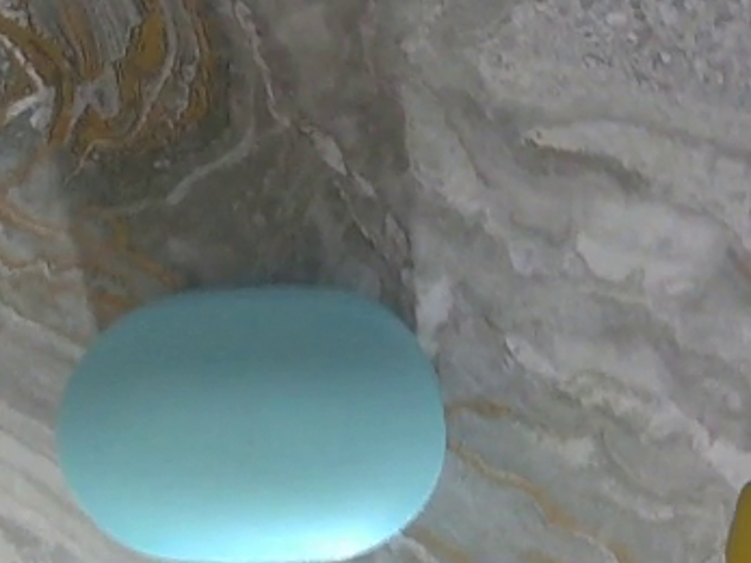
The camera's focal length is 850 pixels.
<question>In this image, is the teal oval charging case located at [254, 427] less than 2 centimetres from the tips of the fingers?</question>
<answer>no</answer>
